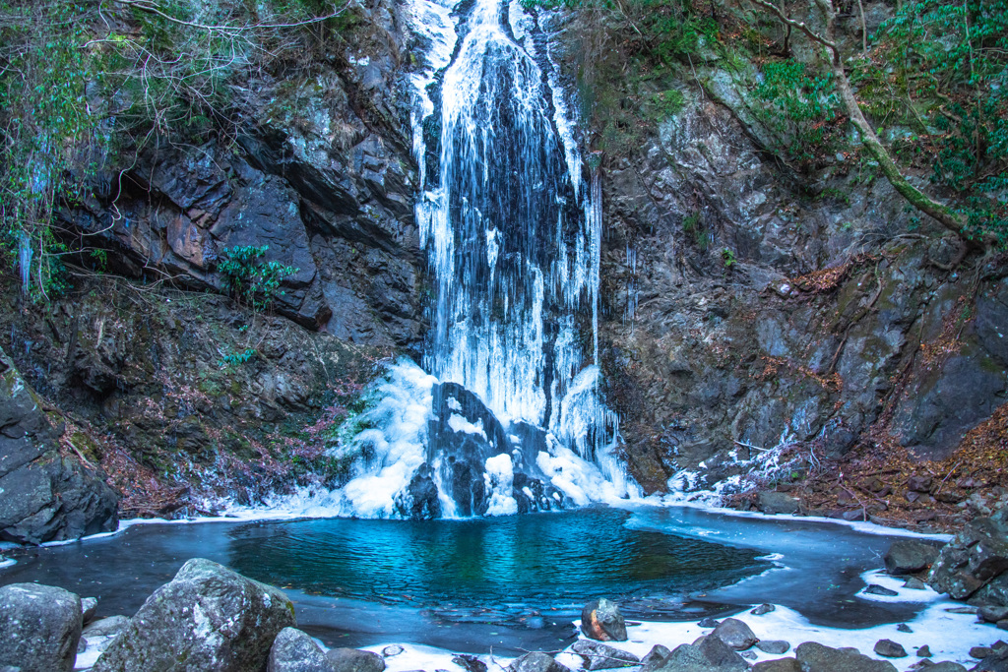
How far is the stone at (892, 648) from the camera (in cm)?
369.9
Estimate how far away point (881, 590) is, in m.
4.99
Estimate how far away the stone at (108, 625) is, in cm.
407.4
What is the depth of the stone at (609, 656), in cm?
372.3
